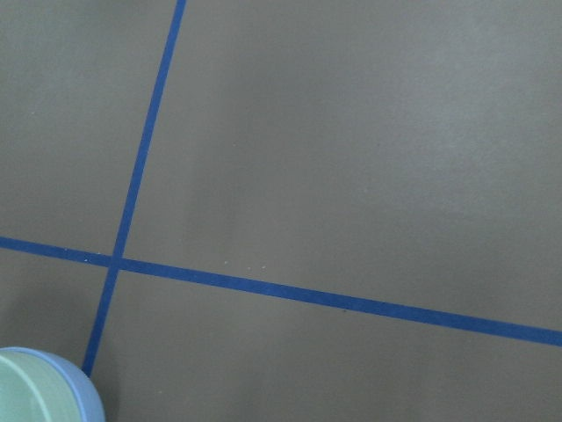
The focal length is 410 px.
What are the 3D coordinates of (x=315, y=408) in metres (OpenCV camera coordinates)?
(0.025, 0.146, 0.297)

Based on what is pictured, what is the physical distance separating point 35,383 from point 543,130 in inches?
15.70

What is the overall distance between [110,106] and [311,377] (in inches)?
12.00

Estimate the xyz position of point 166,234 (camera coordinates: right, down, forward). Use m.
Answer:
(-0.099, 0.021, 0.349)

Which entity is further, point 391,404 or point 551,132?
point 551,132

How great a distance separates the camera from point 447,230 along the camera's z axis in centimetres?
30.8

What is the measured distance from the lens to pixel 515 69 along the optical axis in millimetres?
325

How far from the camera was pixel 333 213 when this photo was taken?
1.074 ft

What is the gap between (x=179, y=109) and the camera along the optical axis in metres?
0.38

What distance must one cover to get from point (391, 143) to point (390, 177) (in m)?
0.03

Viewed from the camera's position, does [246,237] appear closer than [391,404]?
No

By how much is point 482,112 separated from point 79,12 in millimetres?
406

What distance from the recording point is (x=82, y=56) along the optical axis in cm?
40.9

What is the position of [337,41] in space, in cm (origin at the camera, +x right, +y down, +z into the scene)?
(5.0, -14.9, 36.0)

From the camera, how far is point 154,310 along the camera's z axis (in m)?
0.34

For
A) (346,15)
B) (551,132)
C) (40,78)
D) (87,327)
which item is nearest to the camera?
(551,132)

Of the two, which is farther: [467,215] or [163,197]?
[163,197]

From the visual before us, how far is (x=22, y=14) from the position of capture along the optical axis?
437mm

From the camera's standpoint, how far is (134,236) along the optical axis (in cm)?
35.4

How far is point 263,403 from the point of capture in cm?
30.4

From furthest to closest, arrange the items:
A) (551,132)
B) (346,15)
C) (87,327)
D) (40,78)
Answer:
(40,78), (346,15), (87,327), (551,132)

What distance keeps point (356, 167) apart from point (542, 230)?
0.472ft

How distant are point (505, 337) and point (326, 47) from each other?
0.895 feet
